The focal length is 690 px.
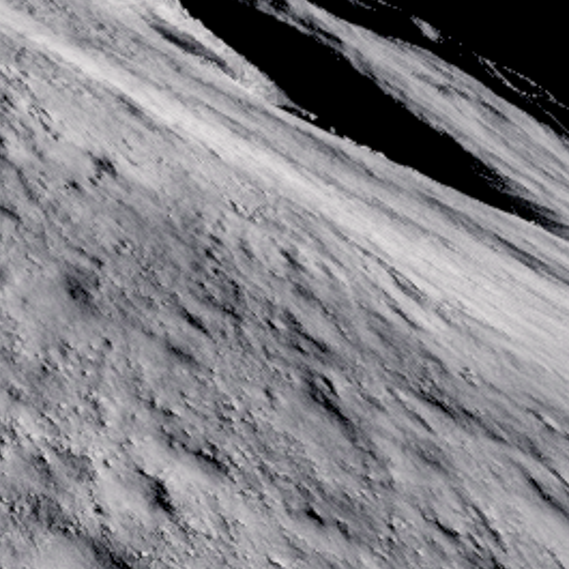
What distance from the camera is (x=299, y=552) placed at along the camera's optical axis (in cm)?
752

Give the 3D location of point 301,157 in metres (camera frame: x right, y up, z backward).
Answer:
(1.02, 8.45, -45.43)

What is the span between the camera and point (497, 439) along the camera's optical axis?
1271cm

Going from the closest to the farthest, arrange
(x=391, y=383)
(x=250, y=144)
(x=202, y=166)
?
1. (x=391, y=383)
2. (x=202, y=166)
3. (x=250, y=144)

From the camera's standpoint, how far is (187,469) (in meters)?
7.84

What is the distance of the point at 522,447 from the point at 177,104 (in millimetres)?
29532

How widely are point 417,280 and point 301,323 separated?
9.22 meters

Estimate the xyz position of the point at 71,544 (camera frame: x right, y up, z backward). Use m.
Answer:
(-1.91, -2.31, -6.09)

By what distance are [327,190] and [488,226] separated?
2688 centimetres

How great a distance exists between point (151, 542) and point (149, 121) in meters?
18.7

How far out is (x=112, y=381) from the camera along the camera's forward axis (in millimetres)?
8577

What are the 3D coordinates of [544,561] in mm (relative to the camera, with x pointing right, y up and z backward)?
(3545, -3798, -9811)

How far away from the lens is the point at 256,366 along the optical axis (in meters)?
10.7

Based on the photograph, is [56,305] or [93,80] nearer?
[56,305]

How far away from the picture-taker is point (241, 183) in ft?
69.7

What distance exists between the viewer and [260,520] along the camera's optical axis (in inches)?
302

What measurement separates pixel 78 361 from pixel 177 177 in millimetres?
9923

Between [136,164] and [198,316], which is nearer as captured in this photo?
[198,316]

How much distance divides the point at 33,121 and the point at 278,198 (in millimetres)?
8554

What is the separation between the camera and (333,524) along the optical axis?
826 cm

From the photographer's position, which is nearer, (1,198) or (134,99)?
(1,198)

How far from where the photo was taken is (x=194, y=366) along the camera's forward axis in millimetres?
9834

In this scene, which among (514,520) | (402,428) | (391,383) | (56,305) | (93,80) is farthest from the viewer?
(93,80)
